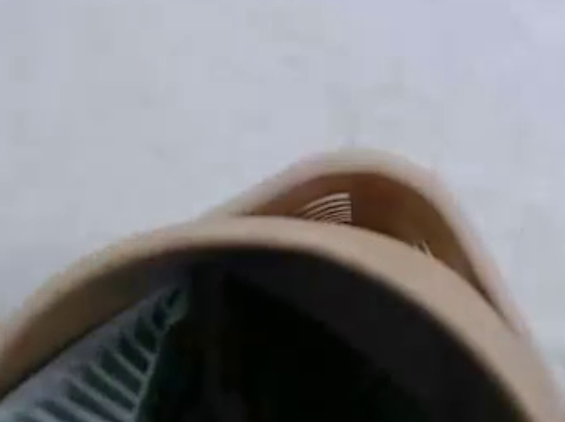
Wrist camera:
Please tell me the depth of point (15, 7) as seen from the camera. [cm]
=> Its depth is about 27.3 centimeters.
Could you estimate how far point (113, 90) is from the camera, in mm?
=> The camera is 268 millimeters from point (113, 90).
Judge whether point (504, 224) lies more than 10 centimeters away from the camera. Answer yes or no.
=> yes
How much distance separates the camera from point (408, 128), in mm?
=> Estimated at 257 millimeters.
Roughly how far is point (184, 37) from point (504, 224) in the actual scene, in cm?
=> Around 12.8 centimeters.
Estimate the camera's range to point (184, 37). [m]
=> Looks like 0.266 meters.
